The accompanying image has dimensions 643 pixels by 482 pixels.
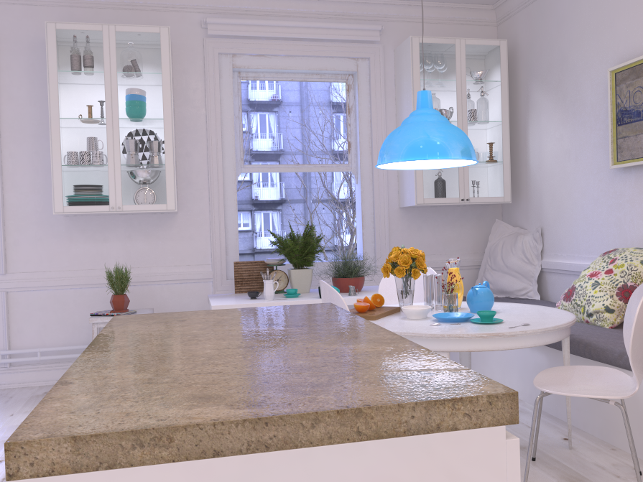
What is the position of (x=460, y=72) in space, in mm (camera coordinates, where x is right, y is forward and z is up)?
(1096, 4992, 1327)

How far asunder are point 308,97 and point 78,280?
2315 mm

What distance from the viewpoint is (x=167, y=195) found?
454 cm

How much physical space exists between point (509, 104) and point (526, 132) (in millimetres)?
382

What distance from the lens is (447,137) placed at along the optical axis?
10.8ft

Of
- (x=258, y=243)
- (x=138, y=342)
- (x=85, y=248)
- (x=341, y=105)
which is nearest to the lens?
(x=138, y=342)

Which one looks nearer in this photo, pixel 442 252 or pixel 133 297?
pixel 133 297

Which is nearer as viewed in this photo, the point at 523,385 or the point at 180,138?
the point at 523,385

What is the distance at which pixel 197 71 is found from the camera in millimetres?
4960

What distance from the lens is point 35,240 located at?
15.5ft

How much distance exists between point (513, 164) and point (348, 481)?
483 cm

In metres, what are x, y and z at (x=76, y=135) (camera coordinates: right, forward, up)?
(-1.68, 4.41, 0.72)

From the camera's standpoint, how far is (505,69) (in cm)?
507

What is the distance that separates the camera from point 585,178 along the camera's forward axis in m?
4.35

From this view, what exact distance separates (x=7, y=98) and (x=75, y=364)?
4151 millimetres

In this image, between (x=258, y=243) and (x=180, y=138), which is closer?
(x=180, y=138)

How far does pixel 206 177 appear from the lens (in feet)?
16.4

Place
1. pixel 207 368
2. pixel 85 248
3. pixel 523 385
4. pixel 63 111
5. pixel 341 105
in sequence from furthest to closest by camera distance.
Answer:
1. pixel 341 105
2. pixel 85 248
3. pixel 63 111
4. pixel 523 385
5. pixel 207 368

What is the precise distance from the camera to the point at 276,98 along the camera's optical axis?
524 centimetres

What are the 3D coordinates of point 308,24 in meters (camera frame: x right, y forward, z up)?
(-0.10, 5.01, 1.70)

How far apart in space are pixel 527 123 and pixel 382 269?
2427 mm

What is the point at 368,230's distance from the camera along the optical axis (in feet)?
17.4

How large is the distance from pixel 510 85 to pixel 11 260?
13.6 feet
